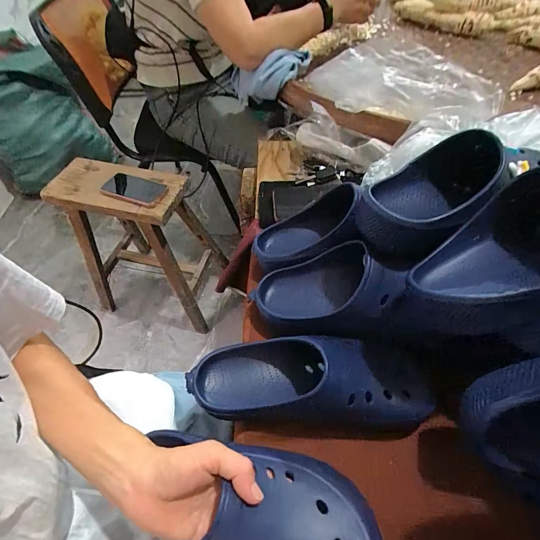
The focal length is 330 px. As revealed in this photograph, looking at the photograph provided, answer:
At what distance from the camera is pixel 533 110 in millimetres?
453

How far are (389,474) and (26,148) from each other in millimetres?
1859

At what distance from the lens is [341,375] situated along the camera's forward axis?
12.75 inches

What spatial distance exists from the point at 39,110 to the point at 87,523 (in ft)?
5.59

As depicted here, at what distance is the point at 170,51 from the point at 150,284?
80.5cm

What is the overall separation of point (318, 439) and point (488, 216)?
0.963 feet

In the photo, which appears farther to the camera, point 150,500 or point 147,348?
point 147,348

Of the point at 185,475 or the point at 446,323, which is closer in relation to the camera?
the point at 185,475

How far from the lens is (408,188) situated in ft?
1.28

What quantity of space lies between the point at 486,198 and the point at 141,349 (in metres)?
1.11

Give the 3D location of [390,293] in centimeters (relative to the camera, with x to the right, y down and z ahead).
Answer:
(13.3, 2.5, 36.0)

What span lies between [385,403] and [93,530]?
325 mm

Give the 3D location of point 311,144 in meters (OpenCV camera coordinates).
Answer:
(0.078, -0.235, 0.610)

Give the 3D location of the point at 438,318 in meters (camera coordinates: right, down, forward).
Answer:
(0.178, 0.052, 0.345)

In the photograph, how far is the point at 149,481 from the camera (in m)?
0.26

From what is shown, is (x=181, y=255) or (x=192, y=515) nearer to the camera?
(x=192, y=515)

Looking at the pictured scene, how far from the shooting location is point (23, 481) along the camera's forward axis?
0.25 metres

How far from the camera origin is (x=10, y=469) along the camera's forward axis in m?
0.24

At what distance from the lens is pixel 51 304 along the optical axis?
12.69 inches

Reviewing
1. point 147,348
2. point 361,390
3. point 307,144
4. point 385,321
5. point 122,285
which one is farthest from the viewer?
point 122,285

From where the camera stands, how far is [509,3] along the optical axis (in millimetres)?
840

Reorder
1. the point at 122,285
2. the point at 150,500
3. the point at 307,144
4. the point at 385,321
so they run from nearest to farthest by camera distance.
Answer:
1. the point at 150,500
2. the point at 385,321
3. the point at 307,144
4. the point at 122,285

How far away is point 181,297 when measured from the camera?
1047mm
